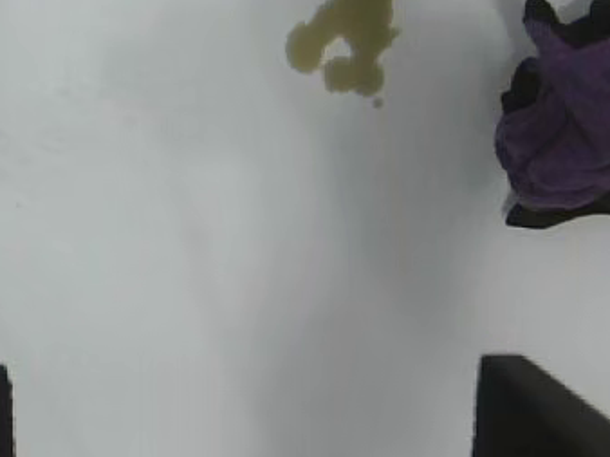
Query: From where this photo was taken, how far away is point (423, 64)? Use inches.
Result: 13.5 in, roughly.
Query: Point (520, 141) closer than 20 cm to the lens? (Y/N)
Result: N
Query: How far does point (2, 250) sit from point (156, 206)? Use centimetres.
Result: About 10.2 cm, straight-line.
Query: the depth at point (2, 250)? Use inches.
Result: About 18.1 in from the camera.
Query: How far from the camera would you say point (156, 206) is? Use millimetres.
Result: Roughly 410 mm.
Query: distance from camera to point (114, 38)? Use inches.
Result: That's 16.3 in.
